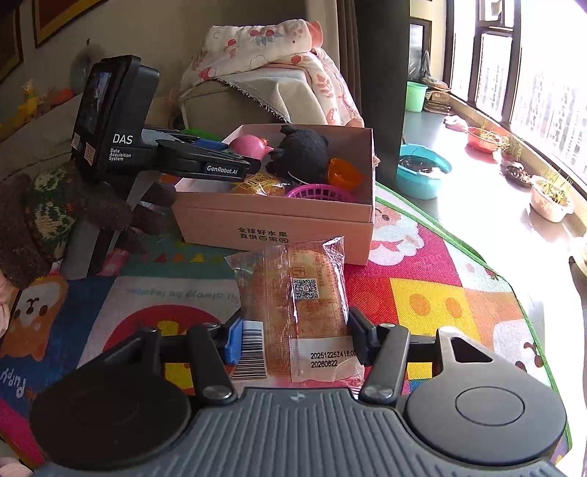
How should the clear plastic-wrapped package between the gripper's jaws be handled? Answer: Hold it with gentle, even pressure so the thin plastic doesn't tear and the contents aren't crushed.
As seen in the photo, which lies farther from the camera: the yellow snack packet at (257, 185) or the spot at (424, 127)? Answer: The spot at (424, 127)
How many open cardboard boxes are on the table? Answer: Just one
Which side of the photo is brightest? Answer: The right side, near the windows
